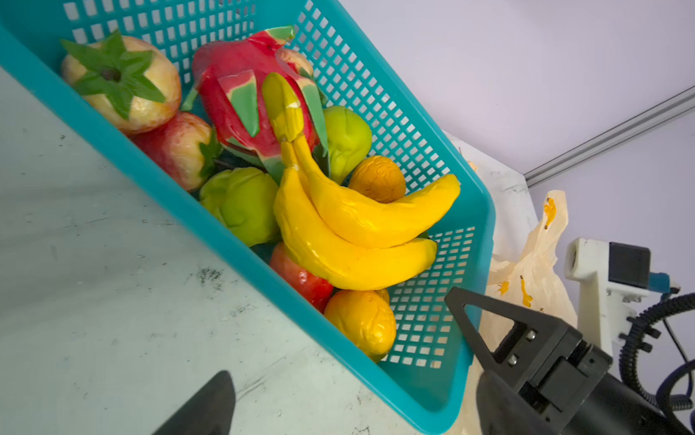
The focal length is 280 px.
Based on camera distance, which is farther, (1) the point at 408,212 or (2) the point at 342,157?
(2) the point at 342,157

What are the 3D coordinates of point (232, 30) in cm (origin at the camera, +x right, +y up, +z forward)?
(-11.4, 17.3, 29.4)

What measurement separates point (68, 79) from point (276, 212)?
0.140 metres

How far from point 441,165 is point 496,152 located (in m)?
0.419

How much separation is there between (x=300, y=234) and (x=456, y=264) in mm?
174

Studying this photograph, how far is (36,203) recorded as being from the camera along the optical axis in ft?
0.656

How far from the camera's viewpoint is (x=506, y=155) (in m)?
0.672

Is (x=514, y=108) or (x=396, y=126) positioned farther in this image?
(x=514, y=108)

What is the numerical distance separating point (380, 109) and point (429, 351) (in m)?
0.241

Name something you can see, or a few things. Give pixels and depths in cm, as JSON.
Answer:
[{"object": "dragon fruit", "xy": [233, 79], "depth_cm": 22.1}]

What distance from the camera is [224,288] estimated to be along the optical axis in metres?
0.243

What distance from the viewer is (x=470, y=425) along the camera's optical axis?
1.061 feet

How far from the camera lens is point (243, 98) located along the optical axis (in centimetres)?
21.8

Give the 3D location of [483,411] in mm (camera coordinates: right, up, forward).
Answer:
(44, -59, 88)

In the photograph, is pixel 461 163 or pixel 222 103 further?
pixel 461 163

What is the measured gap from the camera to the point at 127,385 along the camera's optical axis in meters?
0.190

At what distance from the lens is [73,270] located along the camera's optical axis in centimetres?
19.7

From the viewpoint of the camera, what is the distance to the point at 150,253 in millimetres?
224
